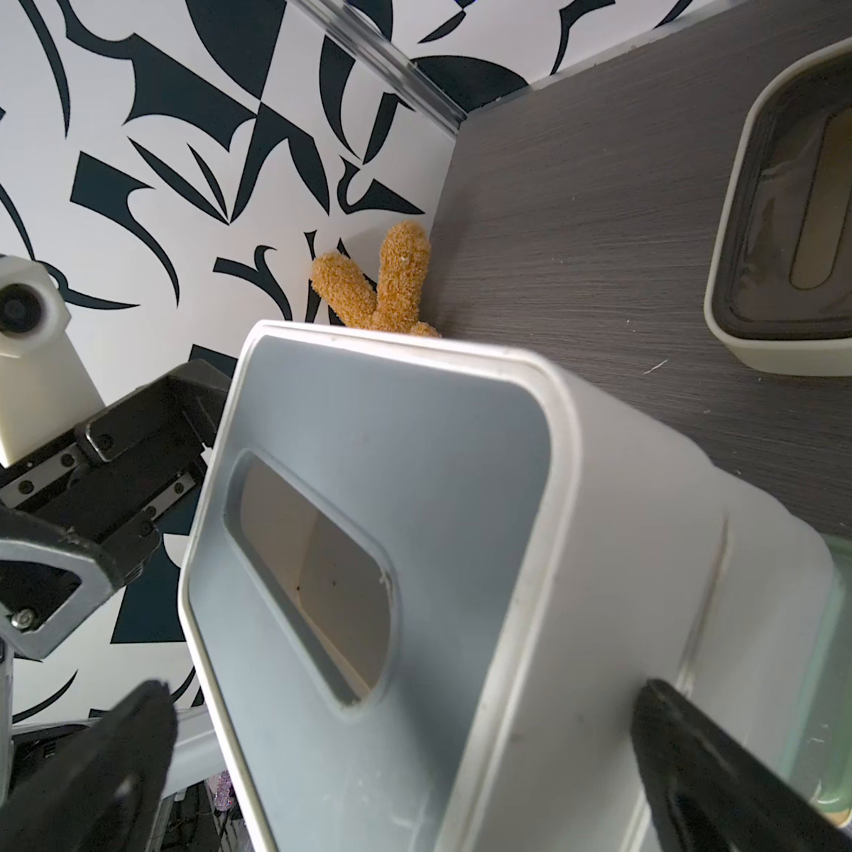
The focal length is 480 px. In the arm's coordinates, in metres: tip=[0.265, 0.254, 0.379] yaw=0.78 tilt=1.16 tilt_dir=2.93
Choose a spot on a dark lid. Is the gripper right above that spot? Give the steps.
Dark lid: at (845, 199)
Going straight down, the gripper lands at: (412, 702)
Error right in the image: about 0.079 m
Error up in the image: about 0.256 m
Image right, in the arm's axes = (cos(yaw), sin(yaw)) = (cos(0.78), sin(0.78)) = (0.711, 0.703)
Image up, in the arm's axes = (-sin(yaw), cos(yaw)) = (-0.703, 0.711)
Move = error right * image right + error up * image up = 0.079 * (0.711, 0.703) + 0.256 * (-0.703, 0.711) = (-0.124, 0.238) m
New position = tip + move = (0.265, 0.254) + (-0.124, 0.238) = (0.141, 0.492) m
Distance to move = sqrt((-0.124)^2 + 0.238^2) = 0.268 m
Lined up (within 0.02 m)? 0.268 >= 0.02, so no
